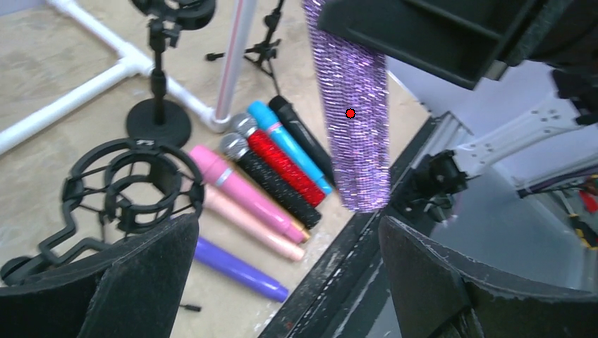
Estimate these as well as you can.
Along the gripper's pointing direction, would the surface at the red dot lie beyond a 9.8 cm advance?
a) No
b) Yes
a
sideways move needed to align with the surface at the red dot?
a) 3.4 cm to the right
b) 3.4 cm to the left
a
